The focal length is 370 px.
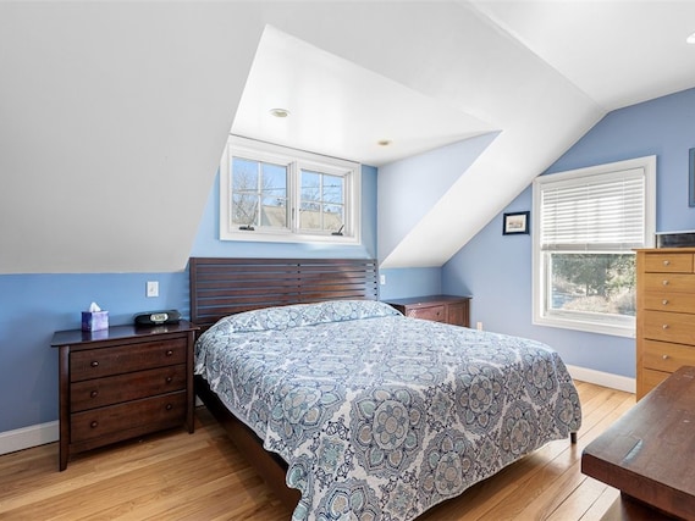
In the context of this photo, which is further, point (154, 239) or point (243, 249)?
point (243, 249)

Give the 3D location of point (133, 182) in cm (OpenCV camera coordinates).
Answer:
(-125, -46, 221)

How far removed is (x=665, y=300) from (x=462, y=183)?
178 centimetres

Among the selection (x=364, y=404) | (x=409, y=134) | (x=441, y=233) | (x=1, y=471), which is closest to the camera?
(x=364, y=404)

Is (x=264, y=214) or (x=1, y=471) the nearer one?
(x=1, y=471)

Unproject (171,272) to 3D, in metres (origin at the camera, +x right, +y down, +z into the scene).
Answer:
(-1.37, 0.10, 2.93)

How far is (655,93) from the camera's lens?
9.32ft

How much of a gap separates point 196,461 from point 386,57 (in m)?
2.58

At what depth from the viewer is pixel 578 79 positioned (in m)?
2.64

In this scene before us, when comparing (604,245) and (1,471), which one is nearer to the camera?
(1,471)

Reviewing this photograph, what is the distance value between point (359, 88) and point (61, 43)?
147 cm

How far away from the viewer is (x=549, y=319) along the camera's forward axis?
3.67 metres

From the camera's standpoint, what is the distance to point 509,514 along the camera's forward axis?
5.53 ft

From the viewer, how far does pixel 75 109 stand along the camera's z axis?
5.86ft

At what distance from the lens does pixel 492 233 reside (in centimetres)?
414

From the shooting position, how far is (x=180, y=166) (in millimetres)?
2233

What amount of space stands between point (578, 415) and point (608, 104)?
102 inches

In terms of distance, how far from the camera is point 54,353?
2.54 metres

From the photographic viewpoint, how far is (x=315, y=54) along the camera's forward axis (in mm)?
1935

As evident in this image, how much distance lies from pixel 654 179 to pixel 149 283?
4.13m

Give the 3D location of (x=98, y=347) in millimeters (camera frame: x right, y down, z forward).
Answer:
(-1493, 521, 2274)

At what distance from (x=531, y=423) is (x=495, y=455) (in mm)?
335

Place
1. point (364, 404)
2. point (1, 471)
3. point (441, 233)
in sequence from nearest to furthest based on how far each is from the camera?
1. point (364, 404)
2. point (1, 471)
3. point (441, 233)
